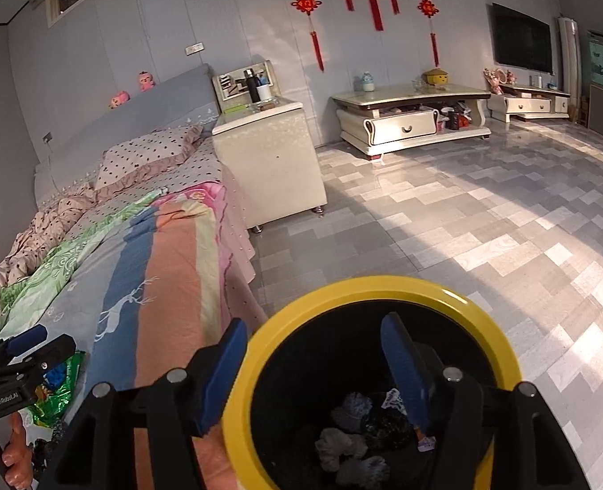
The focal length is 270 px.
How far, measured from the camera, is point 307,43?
1.873 m

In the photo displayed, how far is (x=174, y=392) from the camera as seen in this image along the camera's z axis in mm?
66

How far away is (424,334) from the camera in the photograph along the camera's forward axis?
0.276m

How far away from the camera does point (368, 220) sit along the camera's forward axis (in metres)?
1.335

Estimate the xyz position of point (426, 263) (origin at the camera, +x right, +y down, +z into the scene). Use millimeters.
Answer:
(496, 73, 1006)

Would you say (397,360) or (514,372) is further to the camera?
(514,372)

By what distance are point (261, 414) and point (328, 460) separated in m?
0.194

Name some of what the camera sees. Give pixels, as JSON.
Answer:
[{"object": "green wrappers", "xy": [58, 390]}]

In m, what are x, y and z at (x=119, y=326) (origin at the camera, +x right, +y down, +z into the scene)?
(-0.311, 0.134, 0.374)

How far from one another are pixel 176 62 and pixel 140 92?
392 millimetres

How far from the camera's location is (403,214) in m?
1.307

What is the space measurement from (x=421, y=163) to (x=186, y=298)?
1.796 m

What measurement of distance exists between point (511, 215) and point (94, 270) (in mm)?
1732

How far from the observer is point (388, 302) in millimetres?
288

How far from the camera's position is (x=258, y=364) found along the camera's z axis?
0.252 meters

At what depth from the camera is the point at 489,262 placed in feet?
2.999

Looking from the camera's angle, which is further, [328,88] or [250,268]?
[328,88]

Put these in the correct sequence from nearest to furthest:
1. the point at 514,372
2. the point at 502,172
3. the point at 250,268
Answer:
the point at 514,372 < the point at 250,268 < the point at 502,172
